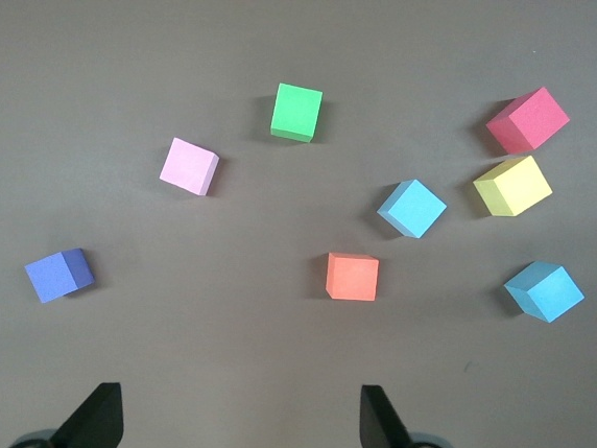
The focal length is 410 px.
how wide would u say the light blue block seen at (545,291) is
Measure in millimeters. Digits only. 81
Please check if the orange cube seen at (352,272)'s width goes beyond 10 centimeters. no
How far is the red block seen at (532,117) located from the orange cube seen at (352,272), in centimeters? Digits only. 32
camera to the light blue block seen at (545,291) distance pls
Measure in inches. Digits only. 23
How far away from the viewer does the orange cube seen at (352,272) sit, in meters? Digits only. 0.58
